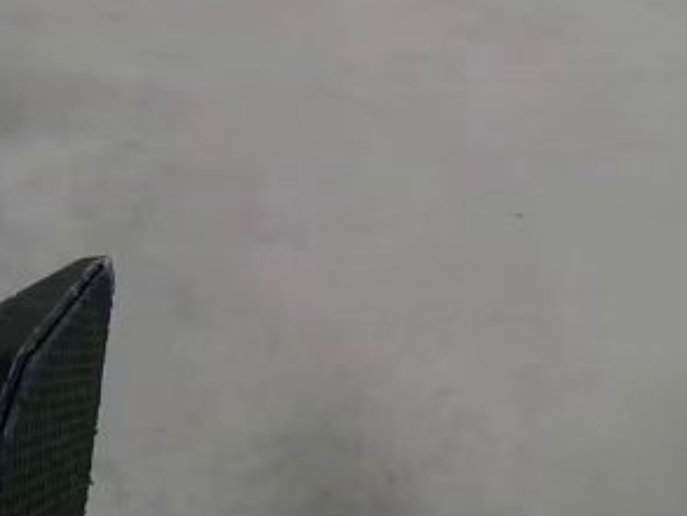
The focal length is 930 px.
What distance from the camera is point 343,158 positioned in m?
0.208

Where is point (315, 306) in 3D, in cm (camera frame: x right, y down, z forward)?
(-0.5, 0.9, 18.3)

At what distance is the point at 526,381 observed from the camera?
0.173 metres

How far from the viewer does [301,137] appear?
212 millimetres

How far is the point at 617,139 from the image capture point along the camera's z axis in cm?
21.4

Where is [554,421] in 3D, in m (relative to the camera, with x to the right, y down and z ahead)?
(0.037, 0.028, 0.168)

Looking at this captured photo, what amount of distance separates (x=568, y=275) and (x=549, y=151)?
3.6 cm

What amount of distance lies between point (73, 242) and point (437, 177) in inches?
3.13

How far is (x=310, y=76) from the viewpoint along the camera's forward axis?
225 mm

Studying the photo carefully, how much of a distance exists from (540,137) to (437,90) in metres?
0.028

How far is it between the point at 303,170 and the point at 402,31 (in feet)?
0.182

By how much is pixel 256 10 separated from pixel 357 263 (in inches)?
3.44

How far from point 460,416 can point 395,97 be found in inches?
3.34

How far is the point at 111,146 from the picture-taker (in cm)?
20.8

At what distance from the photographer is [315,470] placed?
0.162 m

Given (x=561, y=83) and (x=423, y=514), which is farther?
(x=561, y=83)

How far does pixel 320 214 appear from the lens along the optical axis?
0.197 meters

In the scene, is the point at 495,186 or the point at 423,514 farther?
the point at 495,186

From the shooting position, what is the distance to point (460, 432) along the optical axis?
0.548 feet

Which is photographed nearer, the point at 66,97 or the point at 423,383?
the point at 423,383

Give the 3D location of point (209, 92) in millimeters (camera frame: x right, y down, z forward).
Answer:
(-32, -40, 221)
